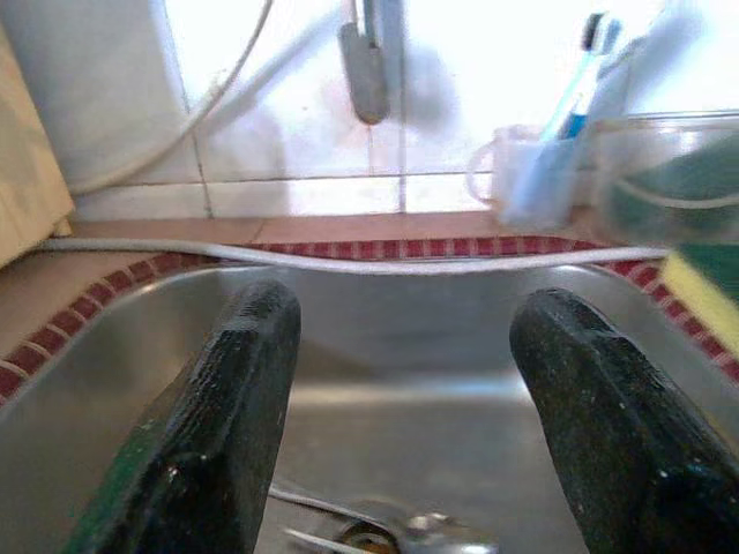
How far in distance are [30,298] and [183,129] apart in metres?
0.180

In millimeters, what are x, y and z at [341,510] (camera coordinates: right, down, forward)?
(-26, 177, 345)

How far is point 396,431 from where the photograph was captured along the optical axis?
407 mm

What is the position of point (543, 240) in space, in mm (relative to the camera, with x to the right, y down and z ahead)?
(136, -27, 376)

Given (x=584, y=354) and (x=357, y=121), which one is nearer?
(x=584, y=354)

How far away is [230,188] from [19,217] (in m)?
0.165

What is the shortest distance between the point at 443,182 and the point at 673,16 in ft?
0.711

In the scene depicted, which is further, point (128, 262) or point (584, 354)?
point (128, 262)

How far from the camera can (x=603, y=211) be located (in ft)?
1.140

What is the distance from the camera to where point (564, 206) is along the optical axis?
37.2 centimetres

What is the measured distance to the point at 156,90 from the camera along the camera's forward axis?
0.400 metres

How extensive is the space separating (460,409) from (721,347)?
222 mm

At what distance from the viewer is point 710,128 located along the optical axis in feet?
0.979

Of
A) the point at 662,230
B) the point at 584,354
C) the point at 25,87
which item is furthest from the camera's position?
the point at 25,87

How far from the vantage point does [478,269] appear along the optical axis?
0.354m

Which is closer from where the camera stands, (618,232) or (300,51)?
(618,232)

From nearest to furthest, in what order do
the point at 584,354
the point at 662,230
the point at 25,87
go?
the point at 584,354
the point at 662,230
the point at 25,87

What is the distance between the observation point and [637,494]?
60 millimetres

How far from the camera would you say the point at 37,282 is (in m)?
0.346

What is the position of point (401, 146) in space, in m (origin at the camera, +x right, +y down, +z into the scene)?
(0.023, -0.114, 0.415)

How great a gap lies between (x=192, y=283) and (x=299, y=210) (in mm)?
123

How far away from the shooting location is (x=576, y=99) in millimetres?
326

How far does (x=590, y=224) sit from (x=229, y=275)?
29.3cm
